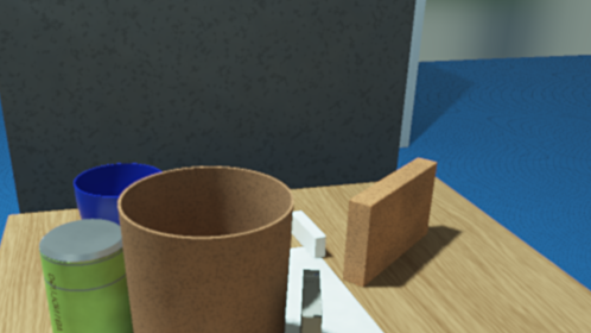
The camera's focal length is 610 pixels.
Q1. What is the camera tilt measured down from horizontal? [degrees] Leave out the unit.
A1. 21

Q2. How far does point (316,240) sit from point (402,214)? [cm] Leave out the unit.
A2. 10.3

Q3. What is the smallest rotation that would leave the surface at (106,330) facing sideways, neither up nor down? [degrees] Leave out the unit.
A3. 0

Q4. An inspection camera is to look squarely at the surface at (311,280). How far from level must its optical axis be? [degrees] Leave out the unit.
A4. 90

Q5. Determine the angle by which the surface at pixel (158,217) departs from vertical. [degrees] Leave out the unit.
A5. 1

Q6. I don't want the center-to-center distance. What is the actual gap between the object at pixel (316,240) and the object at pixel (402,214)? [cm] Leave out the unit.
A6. 4.3

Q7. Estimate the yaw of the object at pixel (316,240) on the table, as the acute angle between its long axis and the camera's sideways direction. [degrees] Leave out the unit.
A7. 67

